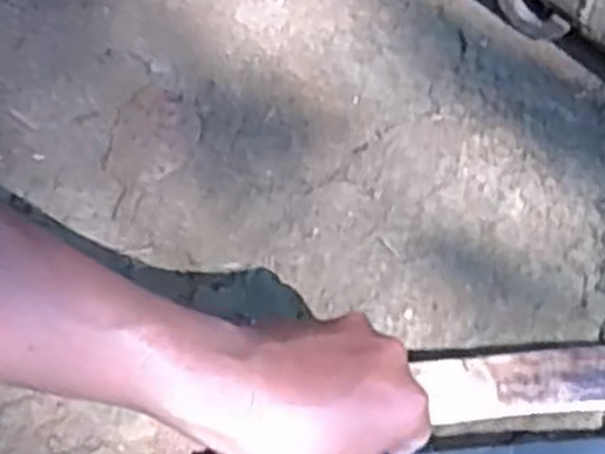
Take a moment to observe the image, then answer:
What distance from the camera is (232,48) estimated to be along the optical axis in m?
0.69

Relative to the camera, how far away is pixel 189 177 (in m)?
0.63

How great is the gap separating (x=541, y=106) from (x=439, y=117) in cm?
7.2

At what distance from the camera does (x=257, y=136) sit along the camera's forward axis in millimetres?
639

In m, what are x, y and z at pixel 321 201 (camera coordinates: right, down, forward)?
(0.013, -0.017, 0.616)

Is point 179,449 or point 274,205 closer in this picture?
point 179,449

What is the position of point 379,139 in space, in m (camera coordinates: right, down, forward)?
(0.053, -0.060, 0.634)

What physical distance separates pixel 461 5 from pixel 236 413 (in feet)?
1.34

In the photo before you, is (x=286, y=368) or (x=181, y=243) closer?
(x=286, y=368)

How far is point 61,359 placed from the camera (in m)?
0.38

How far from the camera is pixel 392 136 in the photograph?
0.64m

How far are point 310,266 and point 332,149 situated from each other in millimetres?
87

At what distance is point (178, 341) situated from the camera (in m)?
0.40

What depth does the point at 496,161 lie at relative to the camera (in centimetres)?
62.4

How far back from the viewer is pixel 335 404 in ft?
1.38

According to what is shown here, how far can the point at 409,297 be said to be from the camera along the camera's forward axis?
22.79 inches

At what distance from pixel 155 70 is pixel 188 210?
0.12 m

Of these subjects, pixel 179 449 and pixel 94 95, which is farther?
pixel 94 95

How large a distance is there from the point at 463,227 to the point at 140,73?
0.26 meters

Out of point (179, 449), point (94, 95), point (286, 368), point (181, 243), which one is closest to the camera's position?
point (286, 368)

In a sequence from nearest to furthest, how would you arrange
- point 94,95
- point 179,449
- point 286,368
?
point 286,368
point 179,449
point 94,95

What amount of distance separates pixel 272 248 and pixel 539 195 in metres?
0.18

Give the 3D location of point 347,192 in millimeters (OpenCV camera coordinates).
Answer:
(30, -23, 617)
